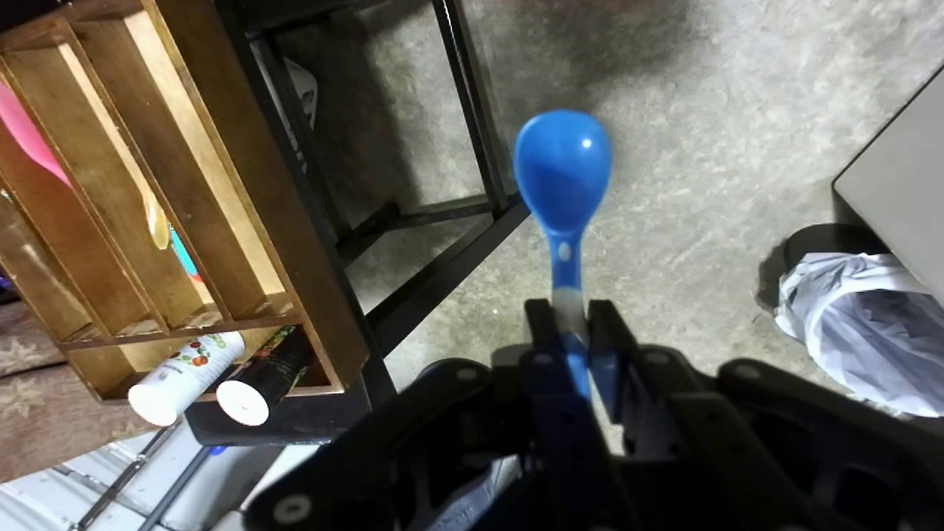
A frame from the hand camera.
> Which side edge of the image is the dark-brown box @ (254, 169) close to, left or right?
Left
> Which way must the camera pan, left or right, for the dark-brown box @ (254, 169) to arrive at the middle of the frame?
Left
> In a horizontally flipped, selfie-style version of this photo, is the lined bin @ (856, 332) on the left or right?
Left
